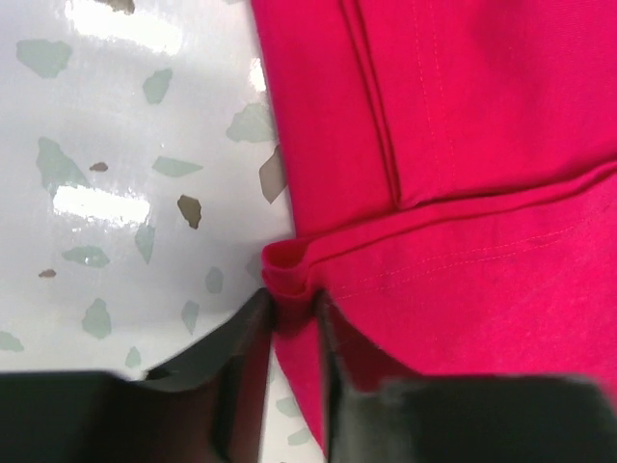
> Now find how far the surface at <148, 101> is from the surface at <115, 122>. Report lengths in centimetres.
1.2 cm or so.
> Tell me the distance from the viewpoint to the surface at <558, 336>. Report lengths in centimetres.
Estimated at 18.7 cm.
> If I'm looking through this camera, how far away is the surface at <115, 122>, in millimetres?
Somewhere near 115 mm.
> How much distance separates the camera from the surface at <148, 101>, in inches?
The surface at <148, 101> sits about 4.5 in away.
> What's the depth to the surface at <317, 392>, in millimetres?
Around 33 mm.
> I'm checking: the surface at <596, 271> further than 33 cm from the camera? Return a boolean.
false
